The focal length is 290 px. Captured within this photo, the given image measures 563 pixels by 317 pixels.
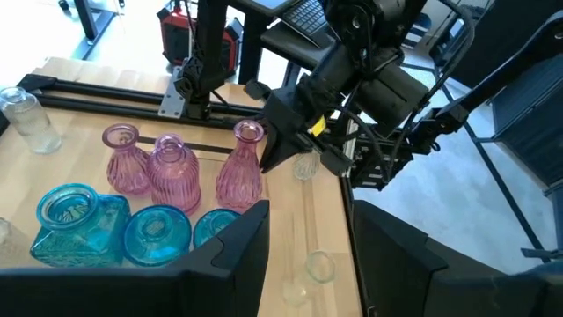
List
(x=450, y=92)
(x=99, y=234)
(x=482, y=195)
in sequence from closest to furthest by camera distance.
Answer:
(x=99, y=234) < (x=482, y=195) < (x=450, y=92)

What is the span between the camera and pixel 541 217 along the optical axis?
1.886 m

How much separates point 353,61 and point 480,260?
175.0 centimetres

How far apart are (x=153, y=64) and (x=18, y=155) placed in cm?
168.5

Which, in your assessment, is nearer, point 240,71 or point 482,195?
point 240,71

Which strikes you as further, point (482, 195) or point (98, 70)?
point (482, 195)

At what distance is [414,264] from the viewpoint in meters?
0.064

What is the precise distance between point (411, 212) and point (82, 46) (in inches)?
96.94

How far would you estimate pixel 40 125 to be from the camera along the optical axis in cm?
52.1

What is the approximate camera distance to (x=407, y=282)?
0.067 m

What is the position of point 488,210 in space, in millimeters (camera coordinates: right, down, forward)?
(1328, 321, 1830)

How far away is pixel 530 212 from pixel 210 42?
2.321 m

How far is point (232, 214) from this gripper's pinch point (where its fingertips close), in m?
0.222

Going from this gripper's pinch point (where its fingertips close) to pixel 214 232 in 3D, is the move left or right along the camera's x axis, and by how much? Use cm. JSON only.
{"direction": "left", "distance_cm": 8.3}

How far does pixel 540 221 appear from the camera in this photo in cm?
186.1

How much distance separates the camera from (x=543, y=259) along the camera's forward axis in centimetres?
166.5

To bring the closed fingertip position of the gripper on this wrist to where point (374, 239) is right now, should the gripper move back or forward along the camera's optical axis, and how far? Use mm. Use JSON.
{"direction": "back", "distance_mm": 25}

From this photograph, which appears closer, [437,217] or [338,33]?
[338,33]

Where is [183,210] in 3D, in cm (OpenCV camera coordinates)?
(-13.3, 6.4, 37.4)

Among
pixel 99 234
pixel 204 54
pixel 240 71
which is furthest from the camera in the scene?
pixel 240 71

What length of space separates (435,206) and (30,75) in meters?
1.939

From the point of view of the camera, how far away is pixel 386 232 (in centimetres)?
7.7

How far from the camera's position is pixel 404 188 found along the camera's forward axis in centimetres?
178.1

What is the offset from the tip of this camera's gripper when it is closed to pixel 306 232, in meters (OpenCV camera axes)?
(0.036, 0.127, 0.474)

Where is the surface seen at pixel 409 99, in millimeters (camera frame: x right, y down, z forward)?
(147, -73, 332)

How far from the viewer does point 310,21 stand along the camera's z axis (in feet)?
3.017

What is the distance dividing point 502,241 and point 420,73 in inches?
64.63
